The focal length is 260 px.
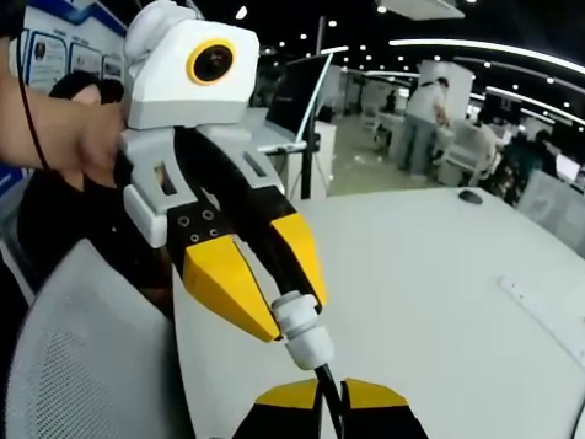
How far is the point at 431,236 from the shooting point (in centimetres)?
54.7

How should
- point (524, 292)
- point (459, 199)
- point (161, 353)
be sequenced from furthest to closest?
point (459, 199) → point (524, 292) → point (161, 353)

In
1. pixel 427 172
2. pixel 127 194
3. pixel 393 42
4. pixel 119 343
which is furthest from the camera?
pixel 393 42

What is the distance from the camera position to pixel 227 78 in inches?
5.07

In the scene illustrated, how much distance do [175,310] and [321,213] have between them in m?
0.401

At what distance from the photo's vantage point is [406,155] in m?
3.361

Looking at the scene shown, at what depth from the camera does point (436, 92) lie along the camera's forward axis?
2675 millimetres

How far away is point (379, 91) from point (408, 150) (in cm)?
259.4

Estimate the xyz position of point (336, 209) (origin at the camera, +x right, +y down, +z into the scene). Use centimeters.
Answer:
(10.8, -2.5, 64.3)

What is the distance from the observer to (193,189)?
11.6 cm

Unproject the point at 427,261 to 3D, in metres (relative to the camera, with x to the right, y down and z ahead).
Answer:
(0.267, 0.079, 0.463)

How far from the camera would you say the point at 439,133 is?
2.907 metres

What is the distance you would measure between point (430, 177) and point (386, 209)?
3162 millimetres

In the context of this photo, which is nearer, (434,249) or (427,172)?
(434,249)

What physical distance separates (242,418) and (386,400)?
218mm

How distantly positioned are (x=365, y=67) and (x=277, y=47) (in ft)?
6.593

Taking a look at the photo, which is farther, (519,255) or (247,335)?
(519,255)

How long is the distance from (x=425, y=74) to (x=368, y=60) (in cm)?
140.5

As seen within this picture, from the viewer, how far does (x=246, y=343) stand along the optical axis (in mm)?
299

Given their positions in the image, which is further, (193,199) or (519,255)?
(519,255)

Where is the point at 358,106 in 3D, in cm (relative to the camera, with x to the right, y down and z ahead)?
(140.7, -260.9, 538.4)

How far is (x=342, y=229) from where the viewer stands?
0.558 meters

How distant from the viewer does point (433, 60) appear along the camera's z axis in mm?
4043
